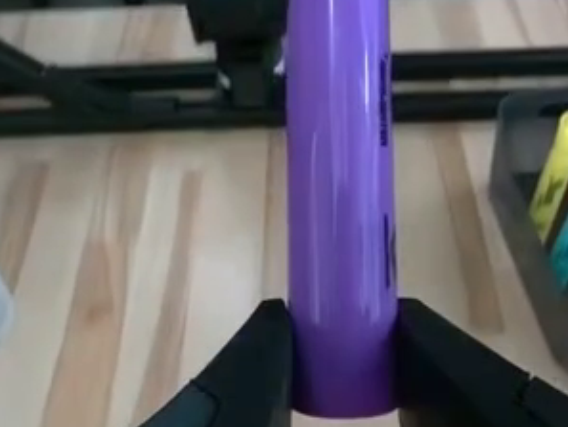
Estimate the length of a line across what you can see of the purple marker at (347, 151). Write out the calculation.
Physical span ~ 1.7 cm
Edges: (287, 152), (391, 151)
Span in the image = sqrt((391 - 287)**2 + (152 - 151)**2) = 104 px
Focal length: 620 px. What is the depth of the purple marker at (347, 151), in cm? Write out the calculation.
Distance = focal length * physical span / span in the image = 620 * 1.7 / 104 = 10.1 cm
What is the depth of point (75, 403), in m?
0.406
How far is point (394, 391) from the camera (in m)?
0.098
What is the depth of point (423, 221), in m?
0.480
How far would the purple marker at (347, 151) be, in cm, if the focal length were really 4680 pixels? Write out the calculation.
Distance = focal length * physical span / span in the image = 4680 * 1.7 / 104 = 76.5 cm
